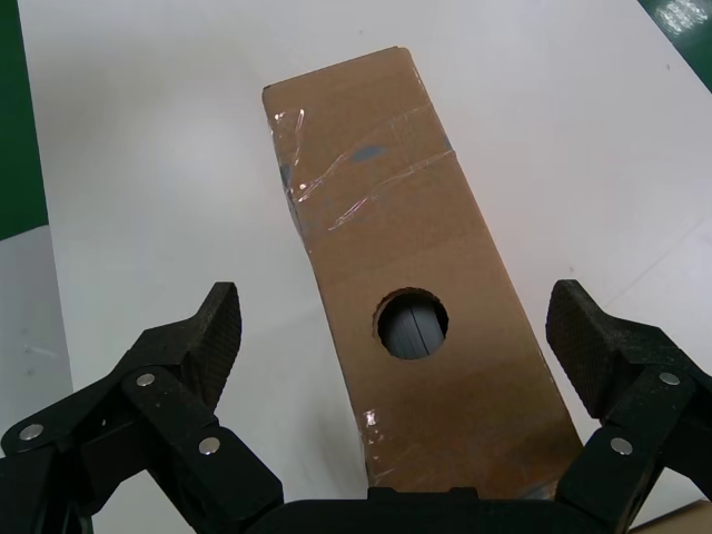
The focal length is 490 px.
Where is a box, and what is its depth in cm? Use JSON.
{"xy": [462, 416], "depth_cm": 12.7}
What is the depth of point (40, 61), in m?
0.480
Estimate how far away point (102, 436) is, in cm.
9.3
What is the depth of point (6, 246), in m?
0.869
